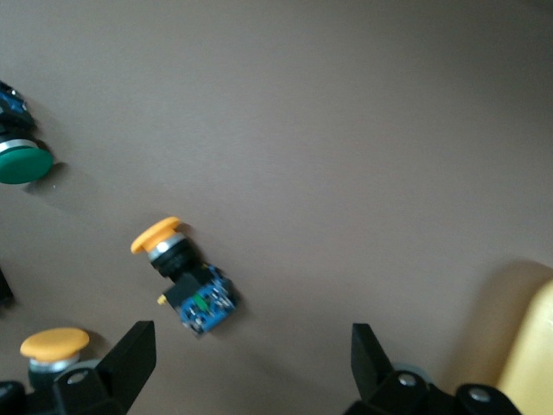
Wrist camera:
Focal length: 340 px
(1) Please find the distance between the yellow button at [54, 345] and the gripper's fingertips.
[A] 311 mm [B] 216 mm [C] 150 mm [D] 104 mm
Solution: C
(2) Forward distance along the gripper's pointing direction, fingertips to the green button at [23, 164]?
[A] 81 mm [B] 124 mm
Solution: A
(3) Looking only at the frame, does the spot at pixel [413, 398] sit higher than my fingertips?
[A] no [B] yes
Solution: A
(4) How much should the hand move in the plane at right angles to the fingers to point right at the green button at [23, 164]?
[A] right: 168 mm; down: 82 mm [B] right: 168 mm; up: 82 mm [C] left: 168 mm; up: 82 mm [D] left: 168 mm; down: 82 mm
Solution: C
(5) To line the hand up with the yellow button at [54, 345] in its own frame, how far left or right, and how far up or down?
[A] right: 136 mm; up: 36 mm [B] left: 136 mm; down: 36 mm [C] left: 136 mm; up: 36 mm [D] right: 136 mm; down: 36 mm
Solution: B
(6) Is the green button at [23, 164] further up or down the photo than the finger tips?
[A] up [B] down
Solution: A
